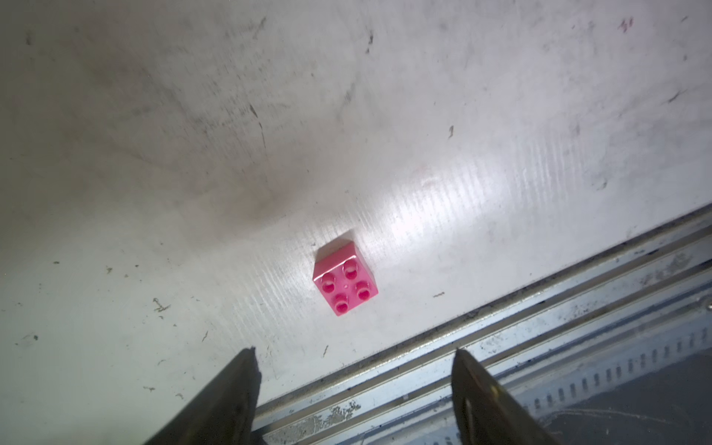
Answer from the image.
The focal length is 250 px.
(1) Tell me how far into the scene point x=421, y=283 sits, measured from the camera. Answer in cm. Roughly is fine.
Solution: About 18 centimeters
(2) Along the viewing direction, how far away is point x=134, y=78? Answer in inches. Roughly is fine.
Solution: About 5 inches
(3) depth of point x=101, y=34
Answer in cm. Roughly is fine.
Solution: About 13 centimeters
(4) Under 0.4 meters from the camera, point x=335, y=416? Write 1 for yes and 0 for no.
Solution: 1
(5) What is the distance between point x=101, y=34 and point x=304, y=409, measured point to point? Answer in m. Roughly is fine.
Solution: About 0.27 meters
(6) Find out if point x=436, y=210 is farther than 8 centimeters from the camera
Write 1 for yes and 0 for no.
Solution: 1
